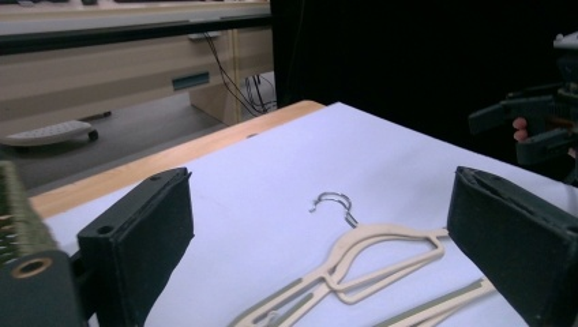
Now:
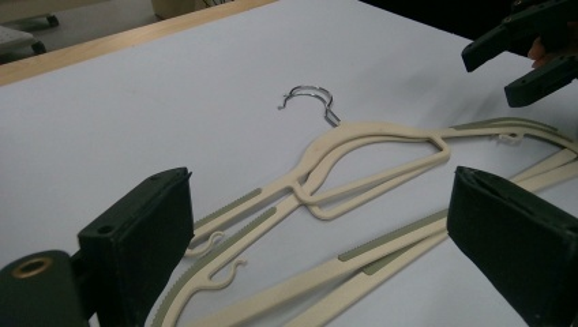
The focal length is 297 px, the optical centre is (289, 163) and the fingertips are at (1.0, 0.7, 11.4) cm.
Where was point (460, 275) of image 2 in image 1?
out of view
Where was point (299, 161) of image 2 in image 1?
[327, 256]
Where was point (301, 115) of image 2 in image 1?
[327, 217]
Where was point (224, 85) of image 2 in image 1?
[267, 191]
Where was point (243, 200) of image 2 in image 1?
[289, 287]
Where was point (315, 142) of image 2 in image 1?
[339, 240]
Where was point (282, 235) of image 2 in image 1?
[319, 314]
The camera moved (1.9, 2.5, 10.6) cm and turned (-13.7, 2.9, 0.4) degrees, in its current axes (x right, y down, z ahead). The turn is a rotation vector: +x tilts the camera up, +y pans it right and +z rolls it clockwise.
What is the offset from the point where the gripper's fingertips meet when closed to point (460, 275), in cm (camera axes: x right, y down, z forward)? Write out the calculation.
Match in image 1: out of view, so can't triangulate
Depth by eye ≈ 19.8 cm
Right of the camera ≈ 11.5 cm
Down from the camera ≈ 7.6 cm
Offset = (right, down, depth) - fingertips = (11.5, 7.6, 19.8) - (1.0, 0.7, 11.4) = (10.5, 6.9, 8.4) cm
Between the fingers? no
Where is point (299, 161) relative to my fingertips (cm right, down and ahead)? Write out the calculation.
Match in image 1: (327, 256)
Lens distortion: small
Corrected for the turn = (327, 256) rotated by (13.7, -2.9, -0.4) degrees = (311, 182)
Shift in y = 182 - 161 = 21 px
Pixels from centre = 182 - 163 = 19 px
Depth = (focal length · move down - pixels from centre · move ahead) / shift = (297 · 2.5 - 19 · 10.6) / 21 = (742.5 - 201.4) / 21 = 541.1 / 21 = 25.8 cm
Right of the camera = (x - centre x) · depth / focal length = (299 - 289) · 25.8 / 297 = 0.9 cm
Down from the camera = (y - centre y) · depth / focal length = (161 - 163) · 25.8 / 297 = -0.2 cm
Offset = (right, down, depth) - fingertips = (0.9, -0.2, 25.8) - (1.0, 0.7, 11.4) = (-0.1, -0.9, 14.4) cm
Between the fingers? no
